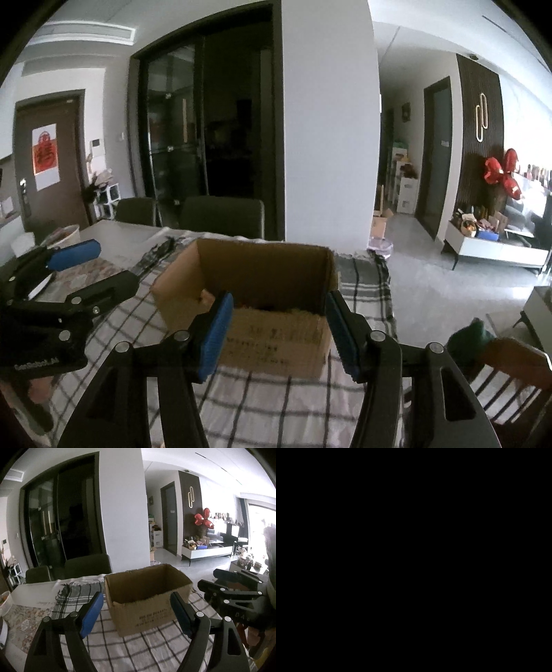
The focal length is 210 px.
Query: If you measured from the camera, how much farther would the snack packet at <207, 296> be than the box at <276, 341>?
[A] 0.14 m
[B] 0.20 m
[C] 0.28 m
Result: A
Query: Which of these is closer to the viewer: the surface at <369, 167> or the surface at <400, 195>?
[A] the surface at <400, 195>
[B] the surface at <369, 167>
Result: B
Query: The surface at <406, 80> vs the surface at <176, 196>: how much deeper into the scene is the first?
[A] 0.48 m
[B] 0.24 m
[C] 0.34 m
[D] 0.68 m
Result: A
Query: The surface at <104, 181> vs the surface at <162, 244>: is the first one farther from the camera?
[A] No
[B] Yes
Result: B
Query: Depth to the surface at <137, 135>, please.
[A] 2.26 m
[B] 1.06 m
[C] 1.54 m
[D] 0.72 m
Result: C
